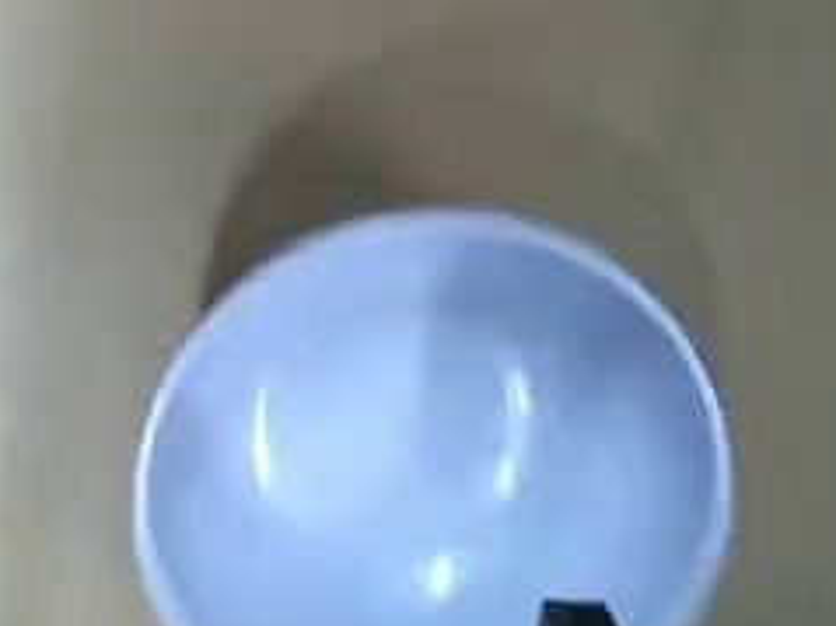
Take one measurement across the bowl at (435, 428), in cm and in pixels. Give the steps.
Physical span: about 13.7 cm
Opposite edges: (134, 493), (729, 493)
Apparent span = 729 - 134 = 595 px
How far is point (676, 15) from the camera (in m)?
0.335
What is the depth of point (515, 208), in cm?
34.5
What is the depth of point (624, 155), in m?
0.343
